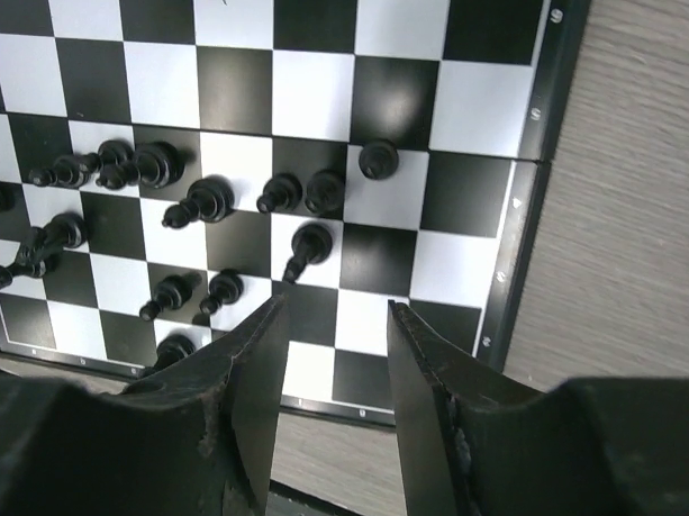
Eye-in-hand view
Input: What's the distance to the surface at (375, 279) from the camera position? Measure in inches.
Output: 7.6
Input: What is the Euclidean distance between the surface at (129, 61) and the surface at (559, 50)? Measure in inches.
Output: 6.4
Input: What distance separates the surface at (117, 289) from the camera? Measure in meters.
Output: 0.220
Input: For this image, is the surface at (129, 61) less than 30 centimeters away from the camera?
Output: Yes
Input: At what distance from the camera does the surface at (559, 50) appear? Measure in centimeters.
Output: 15.0
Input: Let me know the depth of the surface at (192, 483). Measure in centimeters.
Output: 6.2
